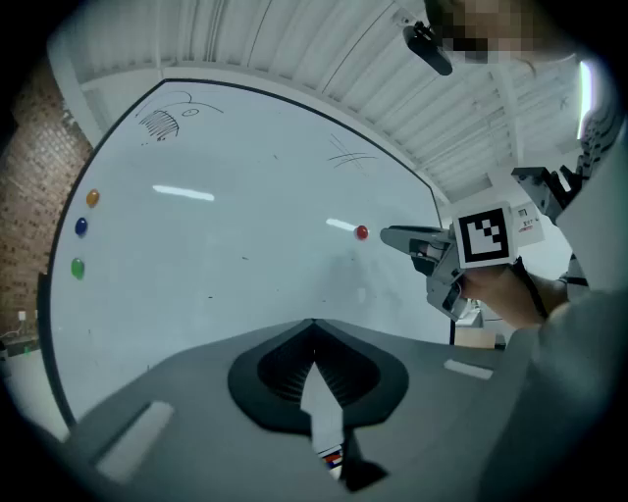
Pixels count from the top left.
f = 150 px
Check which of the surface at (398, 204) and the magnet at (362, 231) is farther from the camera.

the surface at (398, 204)

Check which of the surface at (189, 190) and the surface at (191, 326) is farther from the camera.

the surface at (189, 190)

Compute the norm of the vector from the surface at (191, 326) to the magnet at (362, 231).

about 13.3 in

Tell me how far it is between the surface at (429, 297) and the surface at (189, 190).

about 15.8 in

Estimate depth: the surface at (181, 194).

about 6.8 in

